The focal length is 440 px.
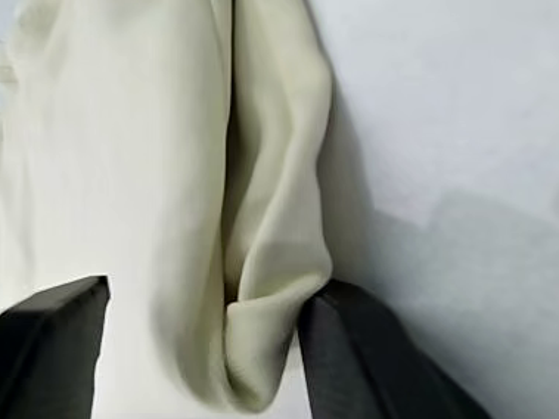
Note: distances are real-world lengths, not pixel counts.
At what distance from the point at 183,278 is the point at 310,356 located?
32 mm

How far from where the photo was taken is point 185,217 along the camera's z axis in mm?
97

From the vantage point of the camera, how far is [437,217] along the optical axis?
0.253ft

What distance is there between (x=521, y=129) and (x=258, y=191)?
4.5 cm

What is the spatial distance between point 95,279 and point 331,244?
4.6cm

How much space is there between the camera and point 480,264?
0.072 m

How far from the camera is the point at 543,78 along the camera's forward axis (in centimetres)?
7.0

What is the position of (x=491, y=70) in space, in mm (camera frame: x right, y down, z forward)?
(31, -20, 74)

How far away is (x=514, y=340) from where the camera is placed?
68 millimetres

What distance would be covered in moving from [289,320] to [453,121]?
42mm

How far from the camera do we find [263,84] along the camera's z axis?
9.7 centimetres

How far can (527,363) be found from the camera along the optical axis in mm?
67

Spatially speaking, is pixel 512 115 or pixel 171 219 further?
pixel 171 219

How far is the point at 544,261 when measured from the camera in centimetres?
6.7

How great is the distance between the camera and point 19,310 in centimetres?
6.8

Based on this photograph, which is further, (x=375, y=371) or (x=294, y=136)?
(x=294, y=136)

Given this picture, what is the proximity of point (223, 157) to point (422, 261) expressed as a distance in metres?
0.047

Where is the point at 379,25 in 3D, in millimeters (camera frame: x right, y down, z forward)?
(17, -32, 89)

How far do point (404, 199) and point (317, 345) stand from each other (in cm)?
2.9

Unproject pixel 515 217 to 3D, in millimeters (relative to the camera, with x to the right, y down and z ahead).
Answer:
(34, 2, 70)
